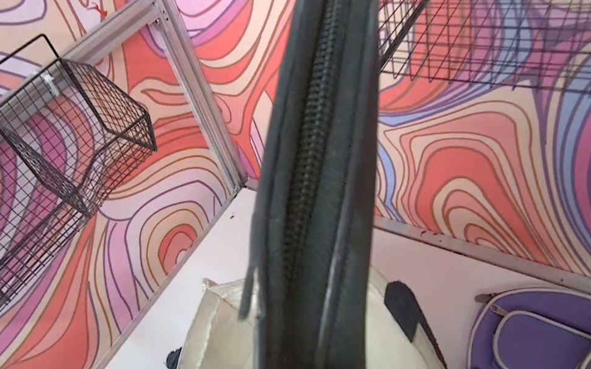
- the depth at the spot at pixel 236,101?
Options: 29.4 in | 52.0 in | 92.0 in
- 29.4 in
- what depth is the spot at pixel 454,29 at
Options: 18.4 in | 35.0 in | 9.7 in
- 18.4 in
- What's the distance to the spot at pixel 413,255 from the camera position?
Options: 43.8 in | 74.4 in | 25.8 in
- 25.8 in
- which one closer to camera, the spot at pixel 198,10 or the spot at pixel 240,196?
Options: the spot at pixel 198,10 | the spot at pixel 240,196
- the spot at pixel 198,10
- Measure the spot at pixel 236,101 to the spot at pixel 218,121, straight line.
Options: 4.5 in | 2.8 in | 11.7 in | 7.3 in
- 2.8 in
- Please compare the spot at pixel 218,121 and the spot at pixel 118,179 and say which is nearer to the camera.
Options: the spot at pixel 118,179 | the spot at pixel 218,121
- the spot at pixel 118,179
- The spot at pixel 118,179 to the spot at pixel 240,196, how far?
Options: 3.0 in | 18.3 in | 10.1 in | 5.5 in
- 10.1 in
